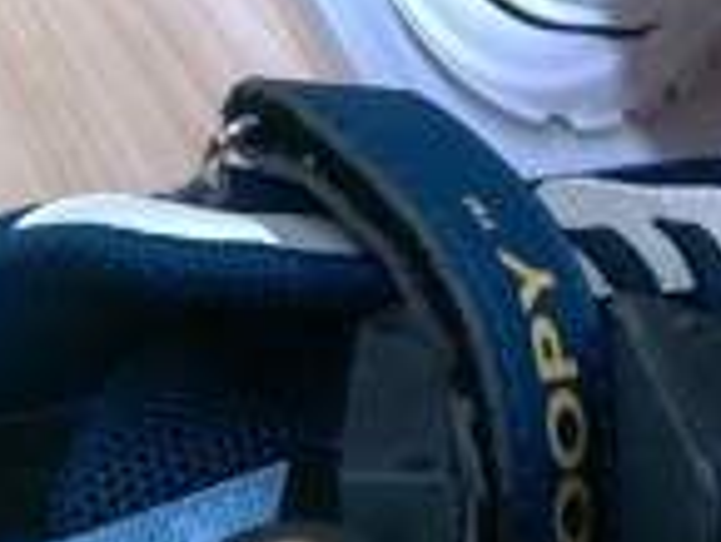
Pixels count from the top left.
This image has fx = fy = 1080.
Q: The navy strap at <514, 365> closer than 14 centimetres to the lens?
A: yes
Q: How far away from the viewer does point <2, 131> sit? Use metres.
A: 0.247 metres
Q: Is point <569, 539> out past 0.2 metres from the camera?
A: no
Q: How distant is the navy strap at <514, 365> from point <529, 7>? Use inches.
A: 6.2 inches
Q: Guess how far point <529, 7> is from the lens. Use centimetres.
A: 23.1 centimetres
